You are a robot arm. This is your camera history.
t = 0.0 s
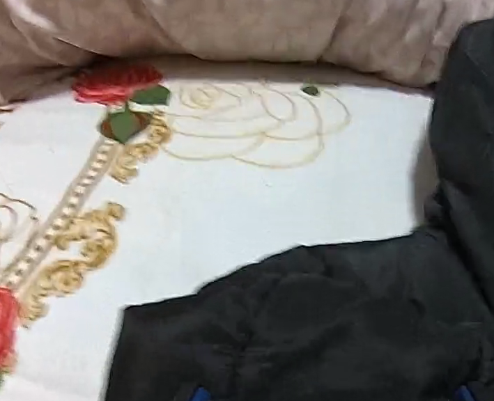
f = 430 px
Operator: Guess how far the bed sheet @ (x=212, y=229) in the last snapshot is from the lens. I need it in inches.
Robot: 10.2 inches
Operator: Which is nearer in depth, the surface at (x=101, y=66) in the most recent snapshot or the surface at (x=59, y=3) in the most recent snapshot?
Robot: The surface at (x=59, y=3) in the most recent snapshot
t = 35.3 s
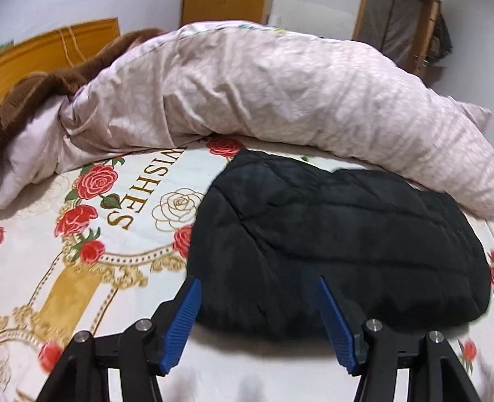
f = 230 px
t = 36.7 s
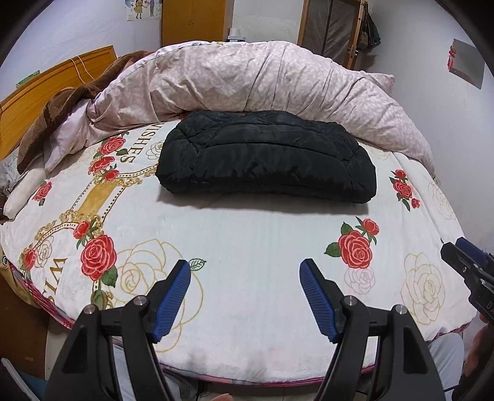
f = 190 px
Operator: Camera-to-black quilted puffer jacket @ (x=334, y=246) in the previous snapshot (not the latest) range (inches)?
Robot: 8.8 inches
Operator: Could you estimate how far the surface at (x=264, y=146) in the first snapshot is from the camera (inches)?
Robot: 12.9 inches
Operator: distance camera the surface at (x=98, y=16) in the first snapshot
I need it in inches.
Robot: 14.3 inches
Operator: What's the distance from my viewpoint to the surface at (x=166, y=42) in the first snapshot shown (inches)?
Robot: 16.2 inches
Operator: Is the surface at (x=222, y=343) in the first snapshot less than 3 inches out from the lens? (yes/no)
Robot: No
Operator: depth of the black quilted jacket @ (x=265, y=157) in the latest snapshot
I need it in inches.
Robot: 13.8 inches
